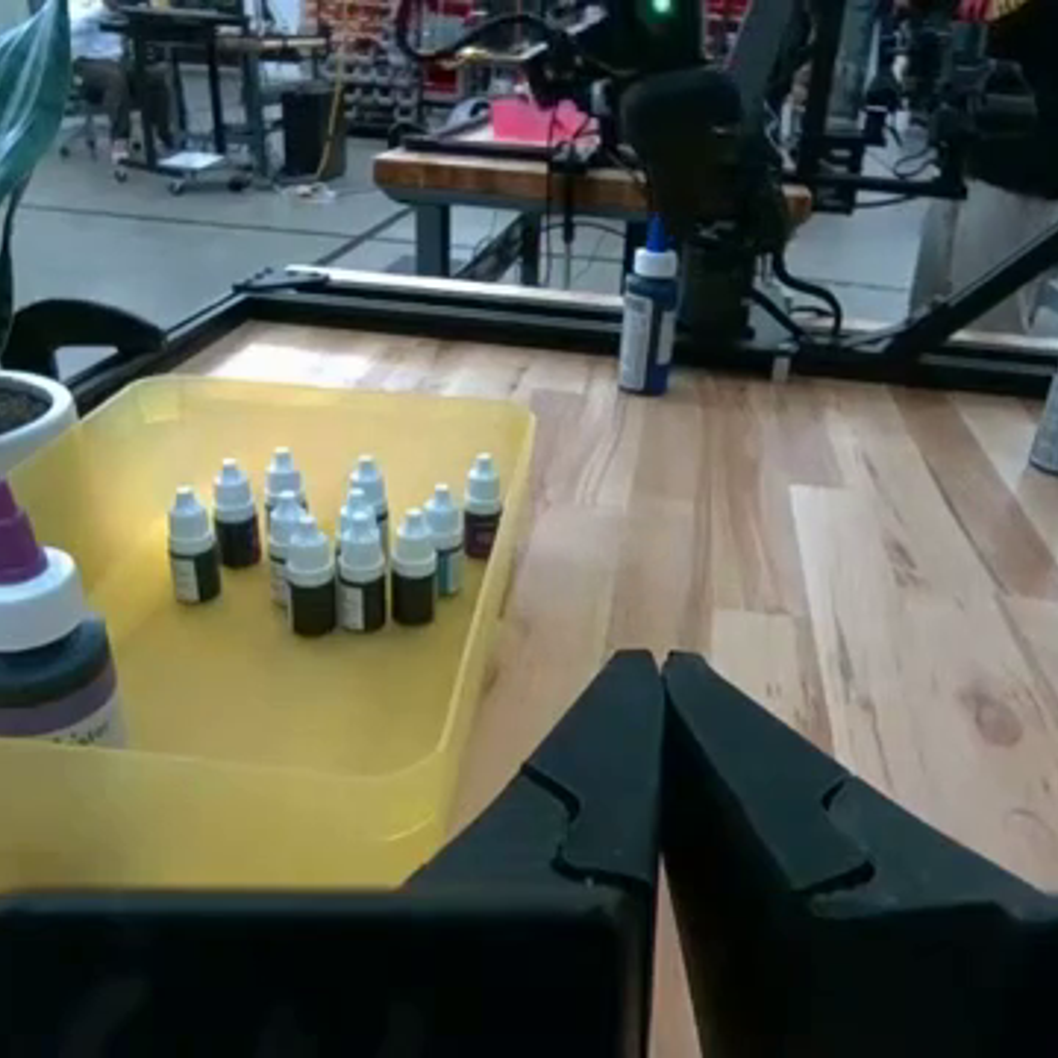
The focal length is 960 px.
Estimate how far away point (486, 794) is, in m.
0.30
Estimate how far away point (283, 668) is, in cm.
36.1
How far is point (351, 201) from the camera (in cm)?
414.7
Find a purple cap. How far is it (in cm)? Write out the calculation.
Position in the image: (10, 559)
Opposite edges: (10, 489), (10, 583)
Span in the image = 583 − 489 = 94 px
Real span ≈ 2.2 cm
Distance from the camera = focal length × real span ÷ span in the image = 960 × 2.2 ÷ 94 = 22.5 cm
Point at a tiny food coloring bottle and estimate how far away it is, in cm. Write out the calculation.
Position in the image: (195, 542)
Opposite edges: (185, 486), (198, 600)
Span in the image = √((198 − 185)² + (600 − 486)²) = 115 px
Real span ≈ 4.8 cm
Distance from the camera = focal length × real span ÷ span in the image = 960 × 4.8 ÷ 115 = 40.1 cm
